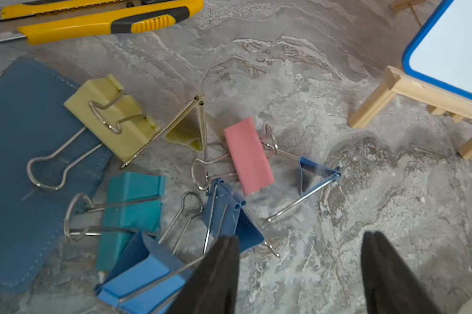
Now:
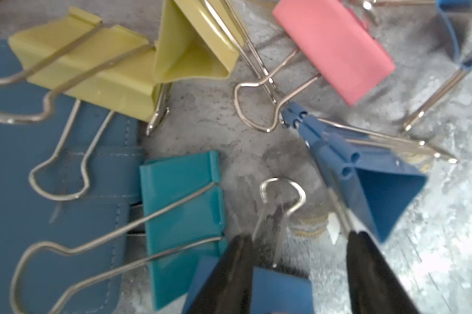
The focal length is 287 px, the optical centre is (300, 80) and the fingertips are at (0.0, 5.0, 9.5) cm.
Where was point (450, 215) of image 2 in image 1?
[275, 288]
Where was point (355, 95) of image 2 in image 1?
[249, 191]
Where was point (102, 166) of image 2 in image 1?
[75, 176]
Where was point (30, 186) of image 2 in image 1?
[25, 169]
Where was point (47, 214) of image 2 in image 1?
[22, 194]
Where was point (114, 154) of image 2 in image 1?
[87, 171]
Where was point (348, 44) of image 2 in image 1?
[256, 164]
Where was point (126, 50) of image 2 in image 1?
[135, 114]
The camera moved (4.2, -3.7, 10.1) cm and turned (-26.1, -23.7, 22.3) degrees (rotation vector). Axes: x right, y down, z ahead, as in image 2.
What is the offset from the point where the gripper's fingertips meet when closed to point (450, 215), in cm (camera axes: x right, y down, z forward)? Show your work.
In image 1: (275, 288)
Lens distortion: small
With the camera's turn undone = (275, 288) rotated by (26.1, 23.7, -22.3) degrees = (441, 114)
Parallax in y = 114 - 215 = -101 px
Pixels from centre = 114 - 80 = 34 px
Depth = (focal length · move down - pixels from centre · move ahead) / parallax = (287 · (-3.7) - 34 · 10.1) / (-101) = (-1061.9 - 343.4) / (-101) = -1405.3 / (-101) = 13.9 cm
Right of the camera ≈ 7.3 cm
Down from the camera ≈ 6.2 cm
Offset = (right, down, depth) - fingertips = (7.3, 6.2, 13.9) - (0.0, 5.0, 9.5) = (7.3, 1.2, 4.4) cm
Between the fingers? no
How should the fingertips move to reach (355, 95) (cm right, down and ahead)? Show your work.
In image 1: (249, 191)
Lens distortion: small, but non-square pixels can throw off triangulation
Estimated depth ≈ 11.3 cm
Right of the camera = (x - centre x) · depth / focal length = (355 - 300) · 11.3 / 287 = 2.2 cm
Down from the camera = (y - centre y) · depth / focal length = (95 - 80) · 11.3 / 287 = 0.6 cm
Offset = (right, down, depth) - fingertips = (2.2, 0.6, 11.3) - (0.0, 5.0, 9.5) = (2.2, -4.4, 1.8) cm
Between the fingers? no
